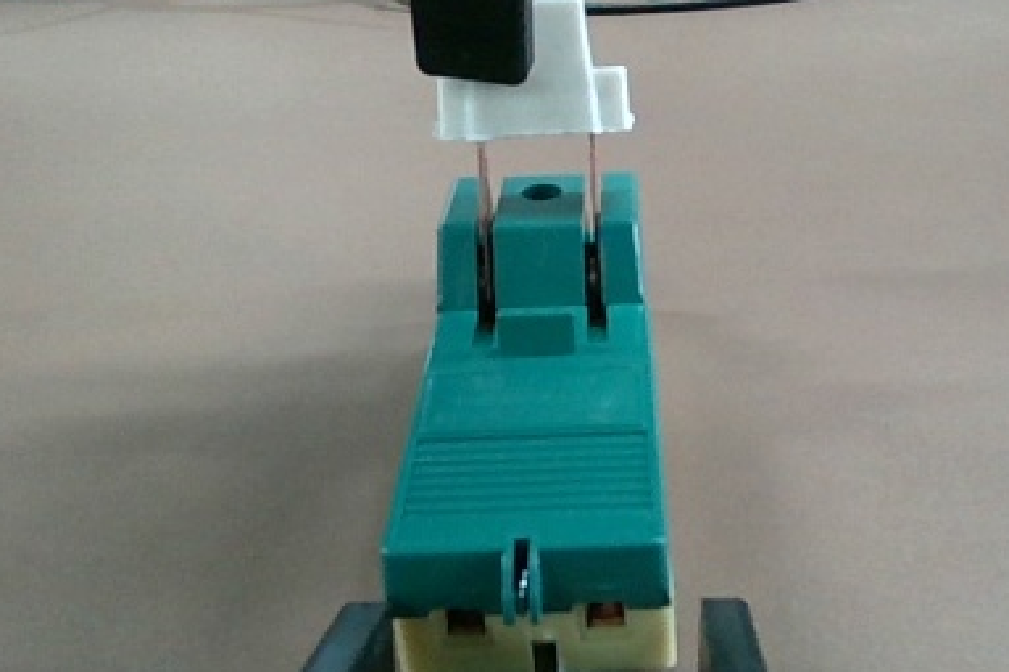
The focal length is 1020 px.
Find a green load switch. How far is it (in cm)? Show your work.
Position in the image: (528, 470)
Endpoints: (406, 442), (660, 423)
Size in pixels = sqrt((660 - 406)**2 + (442 - 423)**2) = 255 px
Real size ~ 4.3 cm
Distance from the camera = focal length * real size / size in pixels = 1020 * 4.3 / 255 = 17.2 cm
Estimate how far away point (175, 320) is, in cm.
27.0
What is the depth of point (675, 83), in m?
0.438
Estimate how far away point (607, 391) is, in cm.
18.3
